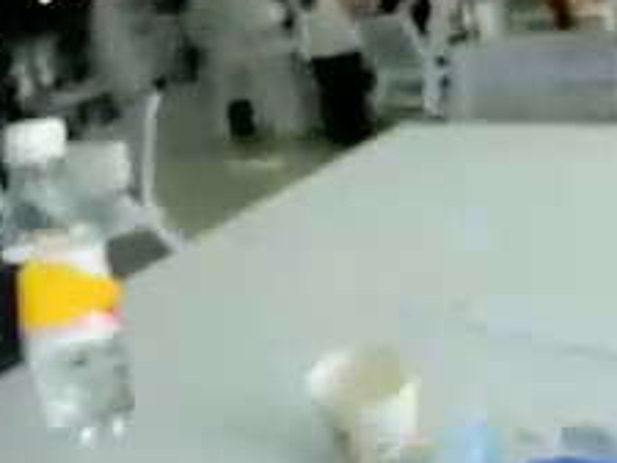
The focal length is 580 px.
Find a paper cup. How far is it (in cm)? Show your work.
Pixel: (362, 387)
Edge pixels: (344, 351), (402, 455)
Size in the image = sqrt((402 - 344)^2 + (455 - 351)^2) = 119 px
Actual size: about 8.4 cm
Distance = focal length * actual size / size in the image = 580 * 8.4 / 119 = 40.9 cm
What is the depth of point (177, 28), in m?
4.854
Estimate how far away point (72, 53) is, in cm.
454.6
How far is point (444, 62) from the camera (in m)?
2.969
